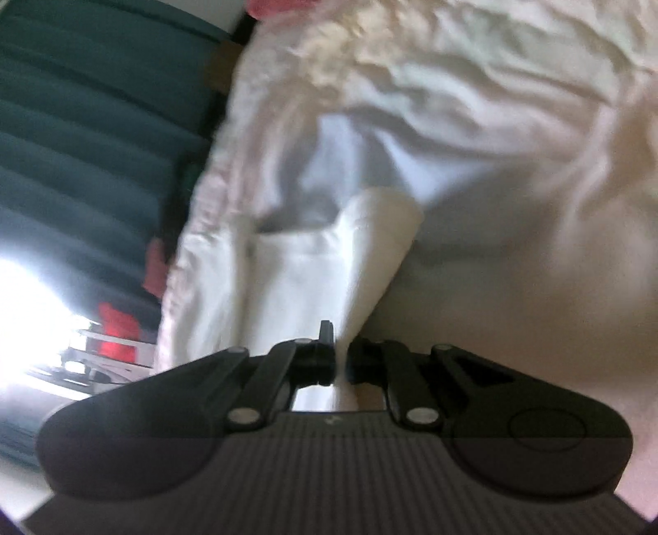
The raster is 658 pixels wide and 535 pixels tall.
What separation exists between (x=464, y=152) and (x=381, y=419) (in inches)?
6.09

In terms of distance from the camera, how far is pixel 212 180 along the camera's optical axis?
1.682ft

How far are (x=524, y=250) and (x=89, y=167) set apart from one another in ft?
5.84

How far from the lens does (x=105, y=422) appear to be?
0.148 feet

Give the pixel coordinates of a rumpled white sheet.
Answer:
(494, 103)

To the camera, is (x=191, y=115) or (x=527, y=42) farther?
(x=191, y=115)

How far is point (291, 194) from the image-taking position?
11.72 inches

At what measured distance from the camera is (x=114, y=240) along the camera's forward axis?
1.30 metres

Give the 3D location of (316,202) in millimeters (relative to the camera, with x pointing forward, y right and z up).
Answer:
(262, -16, 51)

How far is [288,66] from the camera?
0.42 m

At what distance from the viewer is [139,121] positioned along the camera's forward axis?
125.3 centimetres

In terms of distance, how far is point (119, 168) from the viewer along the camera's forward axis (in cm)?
125.1

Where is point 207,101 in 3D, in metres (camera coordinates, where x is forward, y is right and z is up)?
(1.400, -0.694, 0.867)

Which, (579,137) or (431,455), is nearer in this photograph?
(431,455)

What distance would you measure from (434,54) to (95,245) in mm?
1698

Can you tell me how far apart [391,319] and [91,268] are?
5.591ft

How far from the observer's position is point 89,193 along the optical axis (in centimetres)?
118.9

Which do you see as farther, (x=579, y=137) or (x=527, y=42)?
(x=527, y=42)
